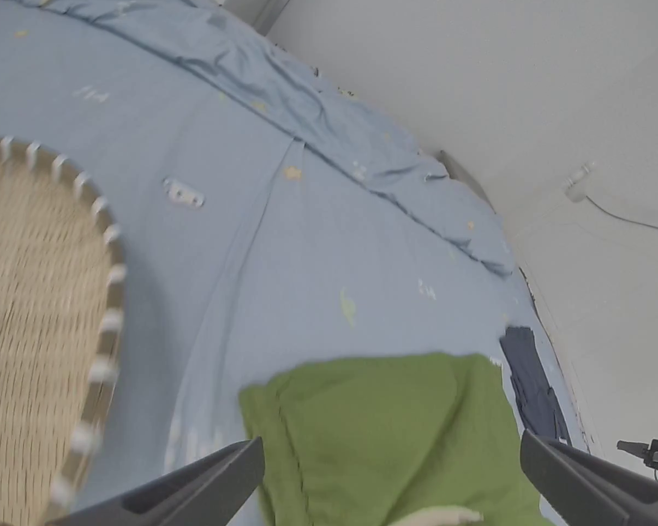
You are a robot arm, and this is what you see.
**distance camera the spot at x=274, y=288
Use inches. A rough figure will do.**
12

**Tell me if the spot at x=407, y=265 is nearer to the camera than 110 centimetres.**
yes

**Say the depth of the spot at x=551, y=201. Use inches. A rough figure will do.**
43

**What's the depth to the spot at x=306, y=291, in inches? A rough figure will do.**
13

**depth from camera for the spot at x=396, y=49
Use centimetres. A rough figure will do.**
123

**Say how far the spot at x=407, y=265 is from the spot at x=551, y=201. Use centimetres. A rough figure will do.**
112

